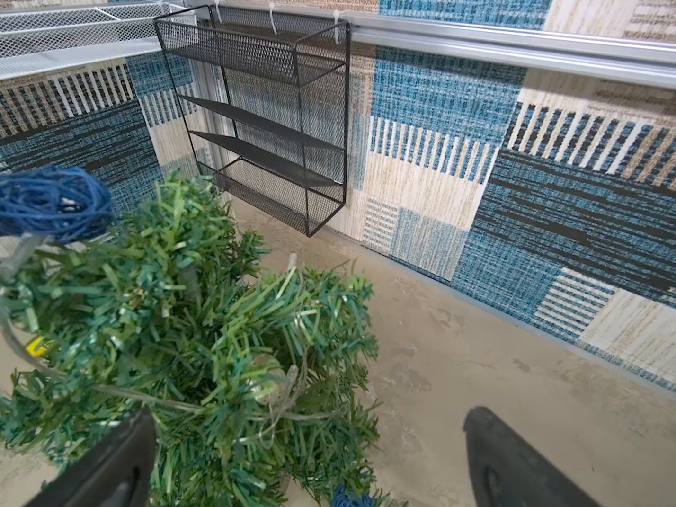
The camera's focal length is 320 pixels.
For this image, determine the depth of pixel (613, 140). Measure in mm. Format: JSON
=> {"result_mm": 423}
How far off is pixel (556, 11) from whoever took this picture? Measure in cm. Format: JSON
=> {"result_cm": 38.3}
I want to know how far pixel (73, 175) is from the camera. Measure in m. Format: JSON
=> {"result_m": 0.108}
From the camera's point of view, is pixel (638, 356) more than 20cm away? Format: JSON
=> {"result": true}
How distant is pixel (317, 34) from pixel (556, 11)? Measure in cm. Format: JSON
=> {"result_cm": 30.2}
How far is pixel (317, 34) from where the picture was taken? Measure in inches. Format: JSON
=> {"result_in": 18.9}
